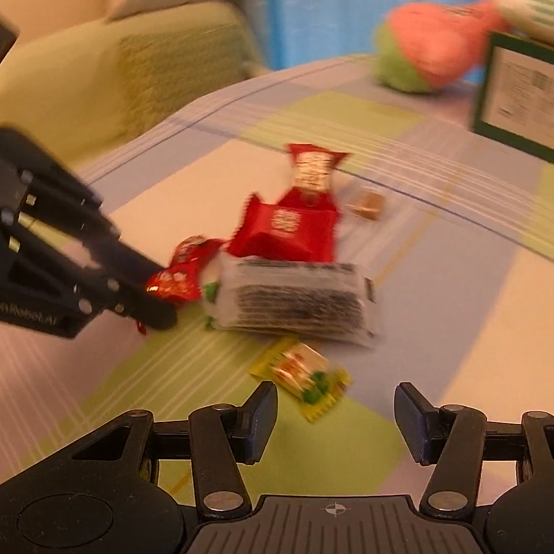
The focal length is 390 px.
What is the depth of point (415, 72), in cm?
42.9
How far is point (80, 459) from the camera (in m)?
0.063
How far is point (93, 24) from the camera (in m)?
0.814
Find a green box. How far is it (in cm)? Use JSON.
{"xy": [545, 103], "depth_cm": 32.3}
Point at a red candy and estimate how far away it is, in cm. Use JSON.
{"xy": [277, 232], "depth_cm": 22.8}
